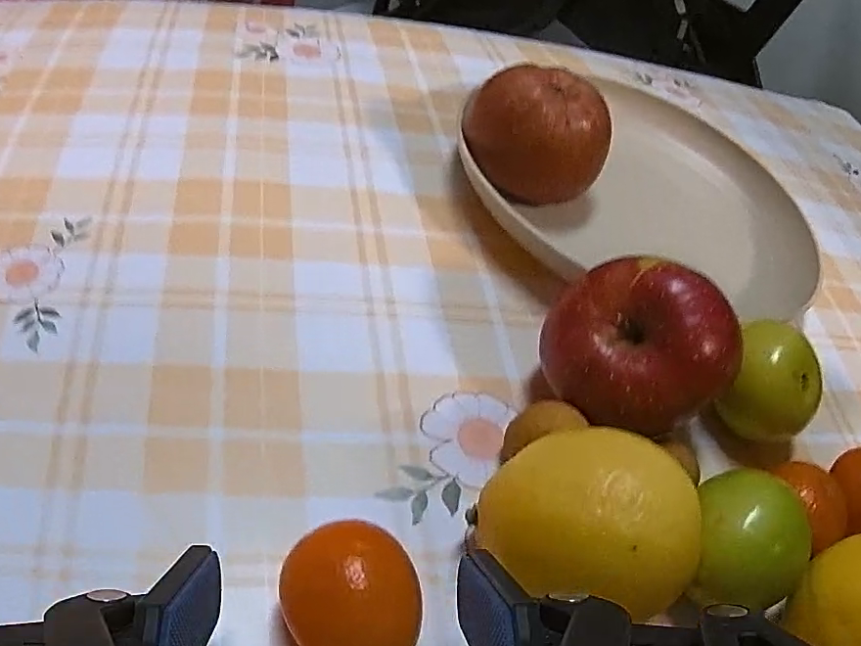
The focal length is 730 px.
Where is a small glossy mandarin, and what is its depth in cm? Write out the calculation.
Position in the image: (348, 600)
Opposite edges: (282, 617), (420, 586)
Span in the image = √((420 - 282)² + (617 - 586)²) = 141 px
Real span ≈ 3.5 cm
Distance from the camera = focal length · real span / span in the image = 730 · 3.5 / 141 = 18.1 cm
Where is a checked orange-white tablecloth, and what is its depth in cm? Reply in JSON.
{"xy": [58, 336], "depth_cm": 24.3}
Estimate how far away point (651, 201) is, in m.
0.343
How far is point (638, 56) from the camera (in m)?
1.152
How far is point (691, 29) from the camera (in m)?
1.000
